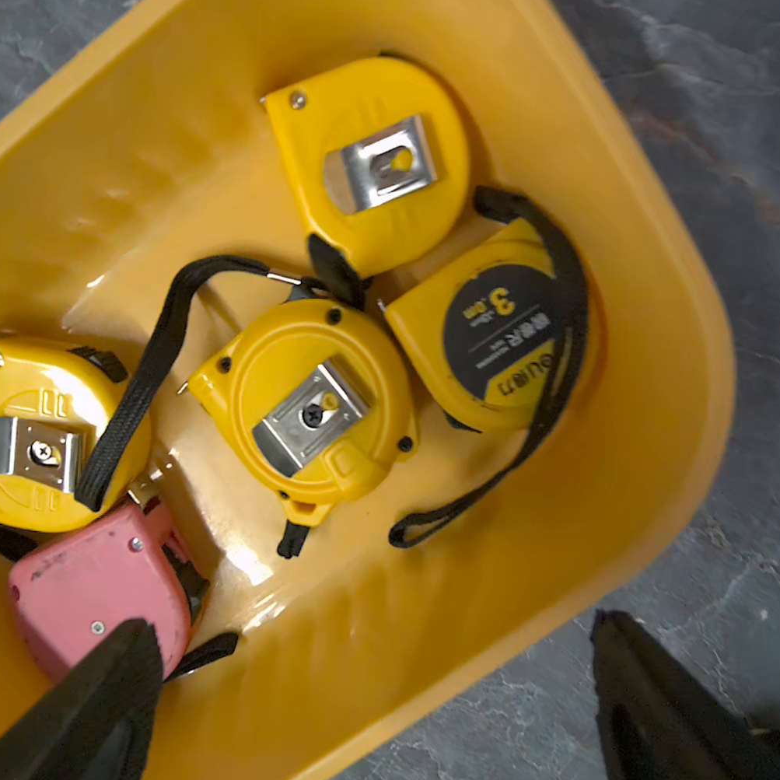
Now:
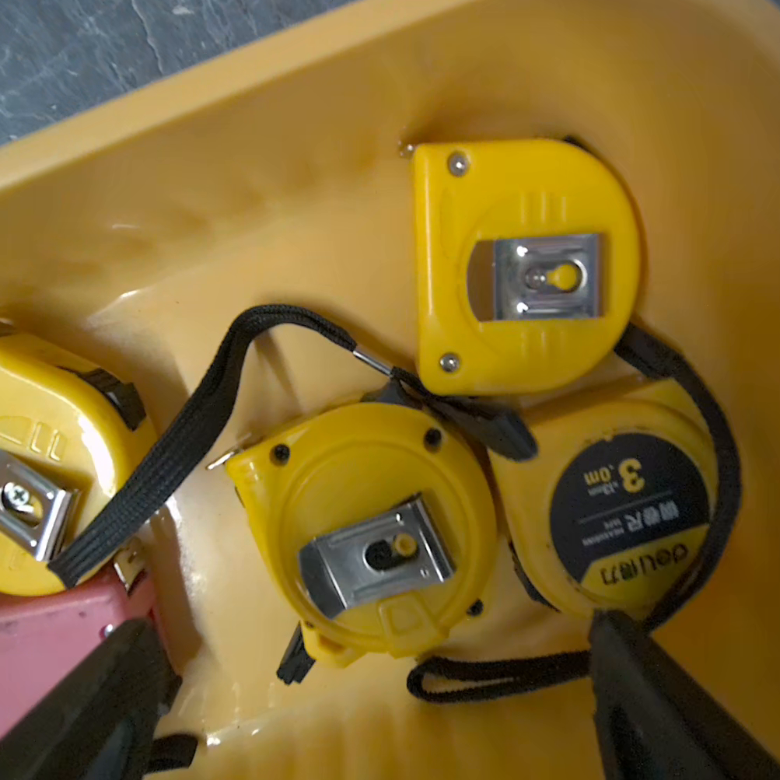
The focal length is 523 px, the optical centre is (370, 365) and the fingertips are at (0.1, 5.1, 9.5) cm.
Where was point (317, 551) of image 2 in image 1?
[267, 428]
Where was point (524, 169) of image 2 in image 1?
[349, 87]
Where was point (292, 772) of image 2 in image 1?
[310, 635]
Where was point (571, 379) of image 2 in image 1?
[439, 241]
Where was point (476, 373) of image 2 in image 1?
[356, 257]
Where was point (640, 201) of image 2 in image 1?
[453, 82]
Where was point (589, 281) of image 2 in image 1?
[421, 155]
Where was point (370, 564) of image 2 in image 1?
[308, 425]
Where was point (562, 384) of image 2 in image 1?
[432, 247]
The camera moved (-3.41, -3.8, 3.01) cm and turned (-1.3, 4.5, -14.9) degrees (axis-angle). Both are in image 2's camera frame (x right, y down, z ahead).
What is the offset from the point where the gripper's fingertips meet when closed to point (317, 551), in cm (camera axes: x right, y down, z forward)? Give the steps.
In image 1: (267, 428)
Lens distortion: small
Without the rotation = (267, 428) rotated by (1.3, -4.5, 14.9) degrees = (213, 383)
Shift in y = 383 - 551 = -168 px
Pixels from centre = 383 - 365 = 18 px
Depth = (focal length × move down - pixels from centre × move ahead) / shift = (523 × (-3.8) - 18 × 3.01) / (-168) = (-1987.4 - 54.18) / (-168) = -2041.58 / (-168) = 12.2 cm
Right of the camera ≈ -1.2 cm
Down from the camera ≈ 4.0 cm
Offset = (right, down, depth) - fingertips = (-1.2, 4.0, 12.2) - (0.1, 5.1, 9.5) = (-1.3, -1.1, 2.7) cm
Is that point where the fingertips would close? no
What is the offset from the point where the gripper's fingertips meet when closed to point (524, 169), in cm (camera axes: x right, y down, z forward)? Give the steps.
In image 1: (349, 87)
Lens distortion: small
Without the rotation = (349, 87) rotated by (1.3, -4.5, 14.9) degrees = (383, 70)
Shift in x = 383 - 524 = -141 px
Pixels from centre = 383 - 370 = 13 px
Depth = (focal length × move right - pixels from centre × move ahead) / shift = (523 × (-3.41) - 13 × 3.01) / (-141) = (-1783.43 - 39.13) / (-141) = -1822.56 / (-141) = 12.9 cm
Right of the camera ≈ 3.8 cm
Down from the camera ≈ -4.5 cm
Offset = (right, down, depth) - fingertips = (3.8, -4.5, 12.9) - (0.1, 5.1, 9.5) = (3.7, -9.6, 3.4) cm
Is that point where the fingertips would close? no
